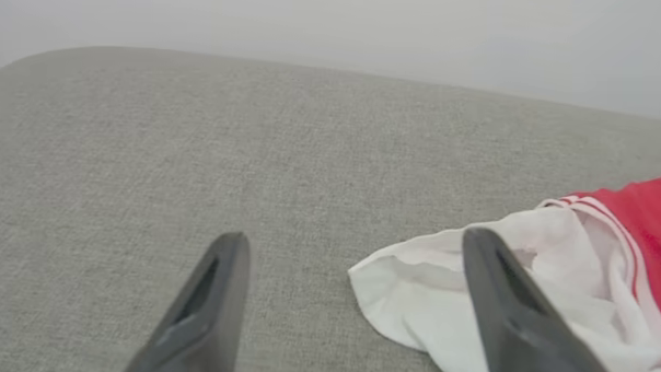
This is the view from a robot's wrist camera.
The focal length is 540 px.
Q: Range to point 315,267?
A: 24.8 centimeters
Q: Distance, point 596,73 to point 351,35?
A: 26.0 centimeters
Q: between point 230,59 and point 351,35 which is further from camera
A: point 351,35
